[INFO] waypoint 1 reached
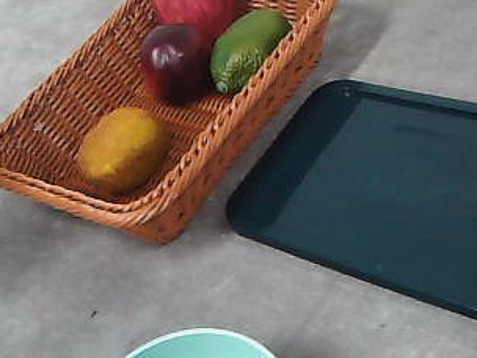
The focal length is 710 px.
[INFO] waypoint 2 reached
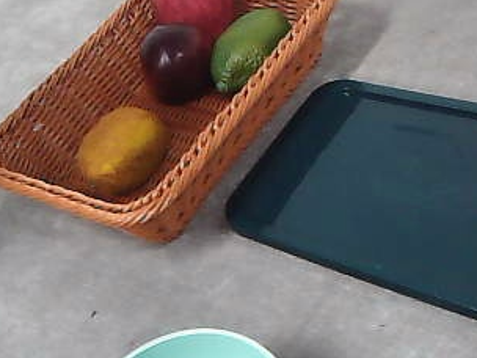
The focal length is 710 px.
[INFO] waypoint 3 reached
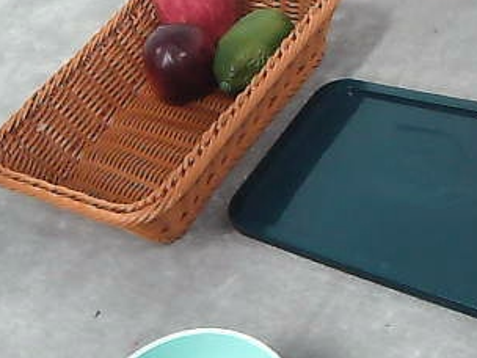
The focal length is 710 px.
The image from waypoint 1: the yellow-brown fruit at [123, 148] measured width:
7.0 centimetres
